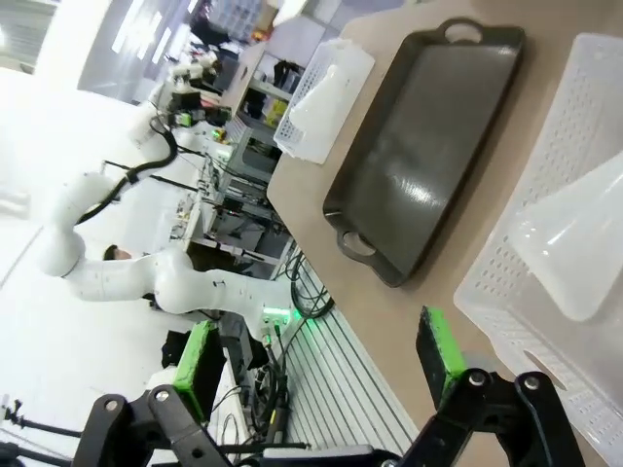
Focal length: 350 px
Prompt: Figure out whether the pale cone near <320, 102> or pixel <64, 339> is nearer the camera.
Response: pale cone near <320, 102>

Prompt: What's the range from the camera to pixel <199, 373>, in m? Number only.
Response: 0.11

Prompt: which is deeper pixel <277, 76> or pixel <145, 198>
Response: pixel <277, 76>

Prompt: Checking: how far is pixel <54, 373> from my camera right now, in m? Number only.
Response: 2.13

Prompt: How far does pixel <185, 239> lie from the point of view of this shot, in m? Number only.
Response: 2.48

